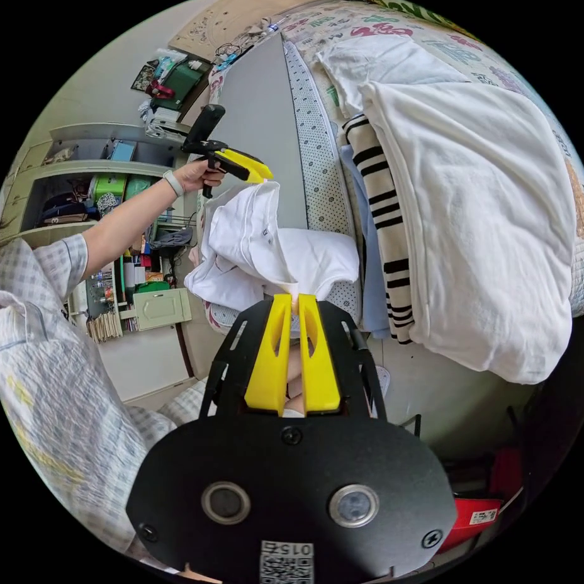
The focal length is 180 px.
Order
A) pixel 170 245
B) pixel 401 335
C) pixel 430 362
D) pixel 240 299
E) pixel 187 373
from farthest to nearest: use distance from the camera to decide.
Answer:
pixel 187 373 → pixel 170 245 → pixel 430 362 → pixel 240 299 → pixel 401 335

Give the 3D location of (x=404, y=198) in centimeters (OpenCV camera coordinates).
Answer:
(13.7, -11.6, 17.7)

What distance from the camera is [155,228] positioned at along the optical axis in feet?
4.618

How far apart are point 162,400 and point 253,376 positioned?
3138 mm

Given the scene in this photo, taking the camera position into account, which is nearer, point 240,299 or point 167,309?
point 240,299

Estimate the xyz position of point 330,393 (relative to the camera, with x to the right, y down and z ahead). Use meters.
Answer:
(0.014, 0.039, 0.060)

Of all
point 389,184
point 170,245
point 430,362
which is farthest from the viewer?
point 170,245

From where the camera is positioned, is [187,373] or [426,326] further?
[187,373]

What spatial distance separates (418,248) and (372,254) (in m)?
0.113

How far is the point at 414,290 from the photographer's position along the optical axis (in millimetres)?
218

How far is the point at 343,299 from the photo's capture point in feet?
1.145

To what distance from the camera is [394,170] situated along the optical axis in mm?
173

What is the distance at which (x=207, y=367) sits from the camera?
6.914 feet

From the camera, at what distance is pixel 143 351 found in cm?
200.6

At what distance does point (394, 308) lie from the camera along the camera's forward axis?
0.271 meters

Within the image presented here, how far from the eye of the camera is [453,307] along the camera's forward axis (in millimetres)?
167

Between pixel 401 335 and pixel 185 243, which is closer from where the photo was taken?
pixel 401 335

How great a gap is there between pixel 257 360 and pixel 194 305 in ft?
7.793

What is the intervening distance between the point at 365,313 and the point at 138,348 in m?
2.978

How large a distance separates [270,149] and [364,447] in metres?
0.587

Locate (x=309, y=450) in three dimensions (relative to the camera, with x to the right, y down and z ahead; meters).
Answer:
(0.005, 0.045, 0.038)

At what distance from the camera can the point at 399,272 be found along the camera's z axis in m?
0.248

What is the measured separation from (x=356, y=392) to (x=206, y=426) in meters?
0.055
